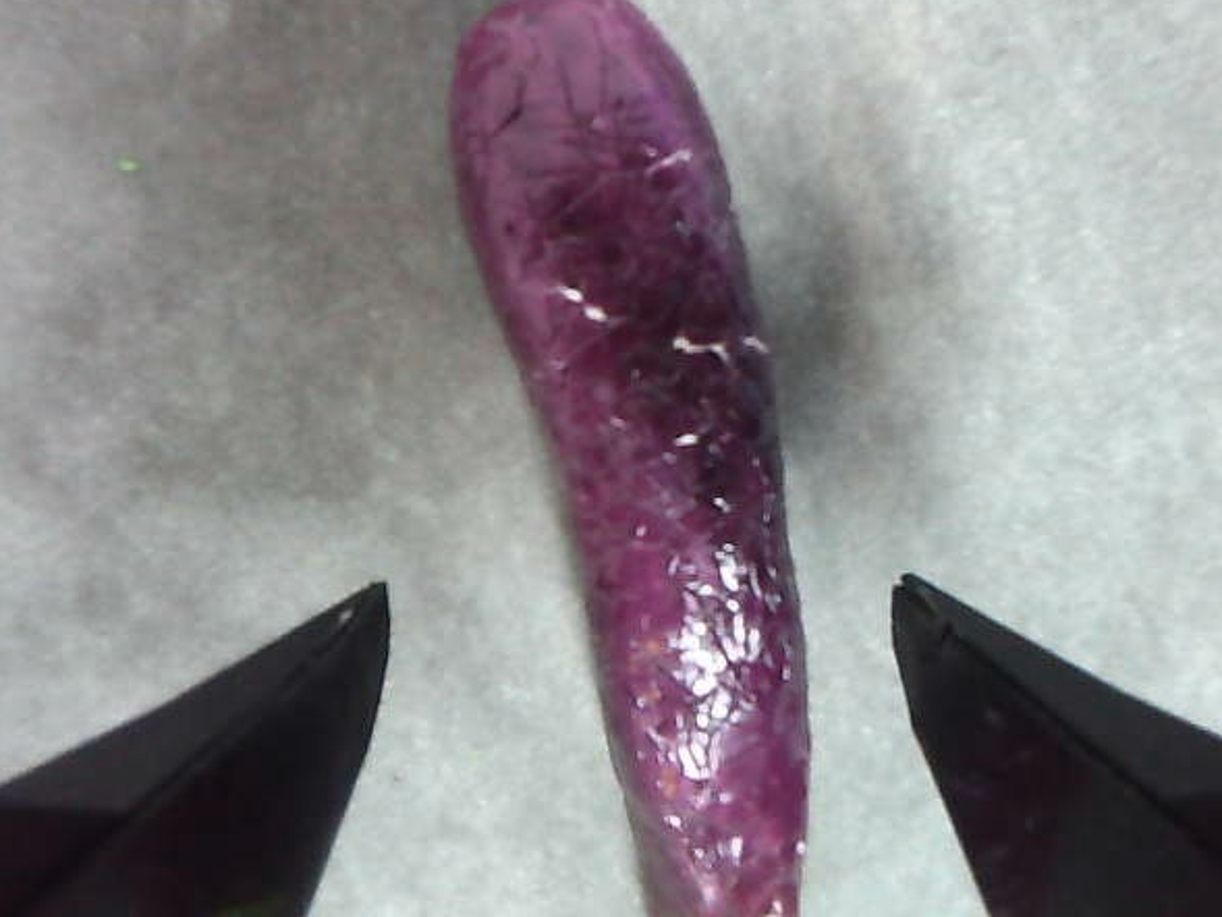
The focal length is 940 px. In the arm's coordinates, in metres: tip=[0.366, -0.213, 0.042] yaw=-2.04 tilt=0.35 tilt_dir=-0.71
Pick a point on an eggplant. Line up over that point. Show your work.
Eggplant: pixel (660, 480)
Spot straight below the gripper: (641, 610)
Offset right in the picture ≈ 0.003 m
Offset up in the picture ≈ 0.019 m
Picture right, in the arm's axes = (cos(yaw), sin(yaw)) = (cos(-2.04), sin(-2.04)) = (-0.452, -0.892)
Picture up, in the arm's axes = (-sin(yaw), cos(yaw)) = (0.892, -0.452)
Move = offset right × picture right + offset up × picture up = 0.003 × (-0.452, -0.892) + 0.019 × (0.892, -0.452) = (0.016, -0.011) m
Goal = tip + move = (0.366, -0.213) + (0.016, -0.011) = (0.382, -0.224) m
Distance to move = √(0.016² + (-0.011)²) = 0.019 m
Lined up already (within 0.02 m)? 0.019 < 0.02, so yes
